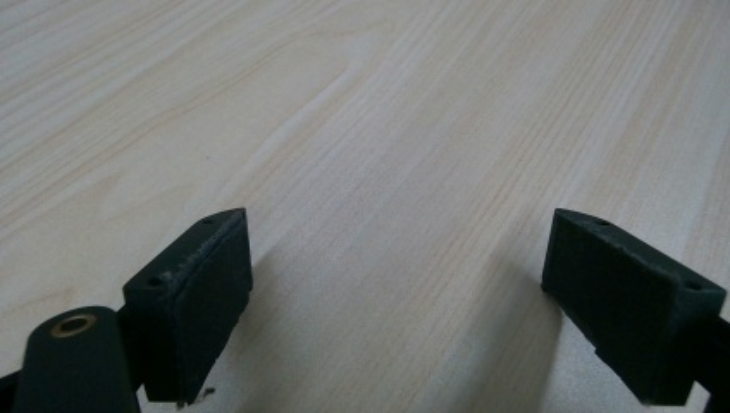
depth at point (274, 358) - 3.7 inches
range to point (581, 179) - 4.7 inches
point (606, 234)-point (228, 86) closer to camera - point (606, 234)
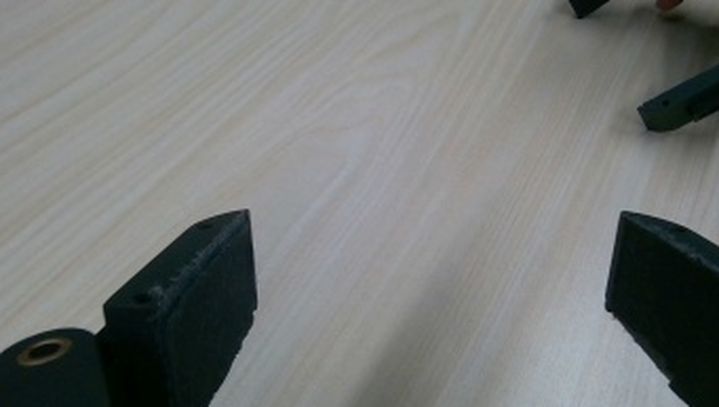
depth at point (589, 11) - 10.4 inches
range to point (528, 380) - 6.3 inches
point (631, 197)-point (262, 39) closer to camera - point (631, 197)
